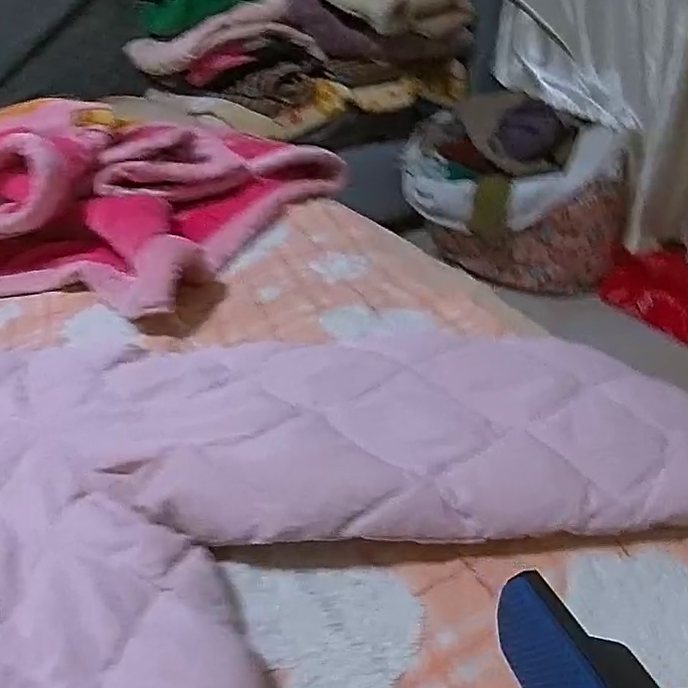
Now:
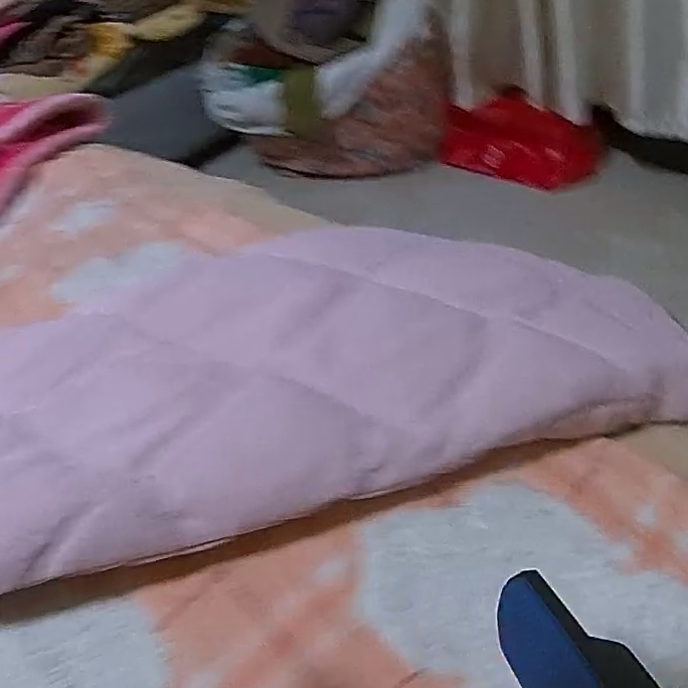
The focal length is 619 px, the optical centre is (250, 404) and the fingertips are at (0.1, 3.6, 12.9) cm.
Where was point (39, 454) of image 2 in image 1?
[351, 445]
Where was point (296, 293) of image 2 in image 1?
[542, 383]
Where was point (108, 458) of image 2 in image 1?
[411, 461]
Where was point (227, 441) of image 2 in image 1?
[500, 472]
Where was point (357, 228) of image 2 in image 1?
[575, 345]
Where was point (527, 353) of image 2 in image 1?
out of view
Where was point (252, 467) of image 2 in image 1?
[516, 494]
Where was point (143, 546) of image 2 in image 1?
[431, 529]
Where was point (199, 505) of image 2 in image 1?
[477, 511]
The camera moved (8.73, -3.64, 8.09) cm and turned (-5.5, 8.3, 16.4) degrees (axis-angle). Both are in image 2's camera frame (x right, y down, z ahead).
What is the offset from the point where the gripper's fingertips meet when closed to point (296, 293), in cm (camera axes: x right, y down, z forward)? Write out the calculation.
In image 1: (542, 383)
Lens distortion: too large to triangulate
Depth by eye ≈ 26.4 cm
Right of the camera = (x − centre x) × depth / focal length = (296 − 250) × 26.4 / 619 = 2.0 cm
Down from the camera = (y − centre y) × depth / focal length = (293 − 404) × 26.4 / 619 = -4.7 cm
Offset = (right, down, depth) − fingertips = (2.0, -4.7, 26.4) − (0.1, 3.6, 12.9) = (1.9, -8.3, 13.5) cm
Between the fingers? no
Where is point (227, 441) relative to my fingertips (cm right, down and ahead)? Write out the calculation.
In image 1: (500, 472)
Lens distortion: too large to triangulate
Depth by eye ≈ 21.2 cm
Right of the camera = (x − centre x) × depth / focal length = (227 − 250) × 21.2 / 619 = -0.8 cm
Down from the camera = (y − centre y) × depth / focal length = (441 − 404) × 21.2 / 619 = 1.3 cm
Offset = (right, down, depth) − fingertips = (-0.8, 1.3, 21.2) − (0.1, 3.6, 12.9) = (-0.9, -2.3, 8.3) cm
Between the fingers? no
